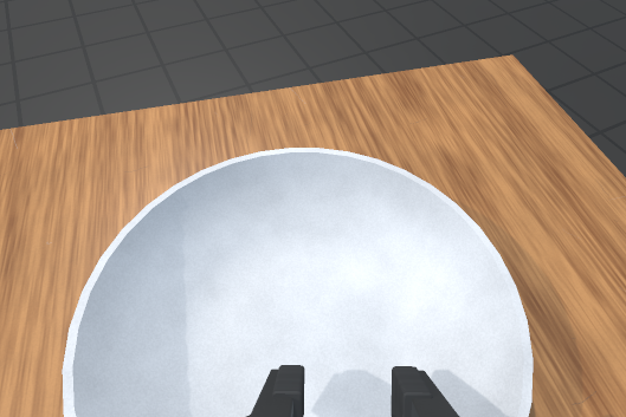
* **the bowl seen at (297, 294) distance from fingertips:** 5.1 cm
* **the spot at (34, 13) fingertip range:** 35.7 cm
* **the spot at (52, 126) L/R of the gripper:** Left
* **end effector approach distance the spot at (52, 126):** 10.8 cm
